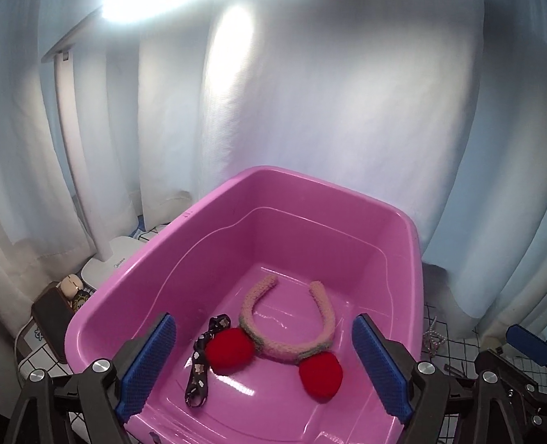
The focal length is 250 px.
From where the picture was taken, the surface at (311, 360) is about 0.295 m away.
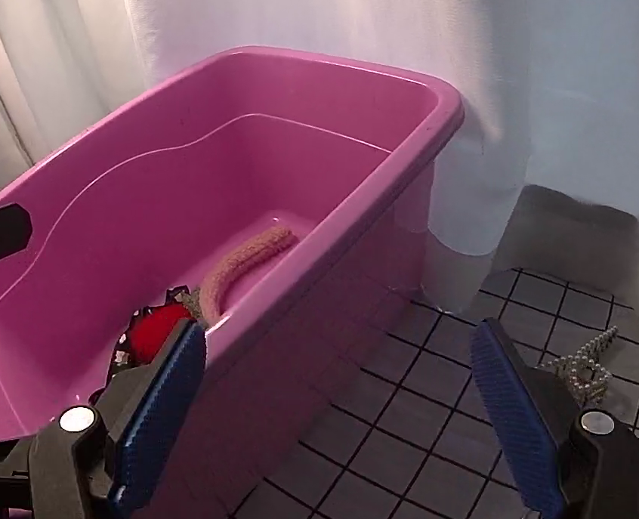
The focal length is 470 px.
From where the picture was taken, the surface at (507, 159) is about 0.282 m away.
